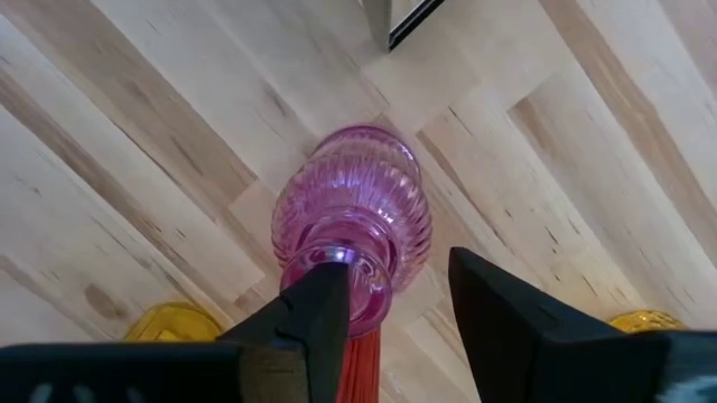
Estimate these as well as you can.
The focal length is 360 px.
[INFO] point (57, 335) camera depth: 265 mm
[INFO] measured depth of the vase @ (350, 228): 112 mm
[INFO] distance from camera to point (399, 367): 259 mm
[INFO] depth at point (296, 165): 216 mm
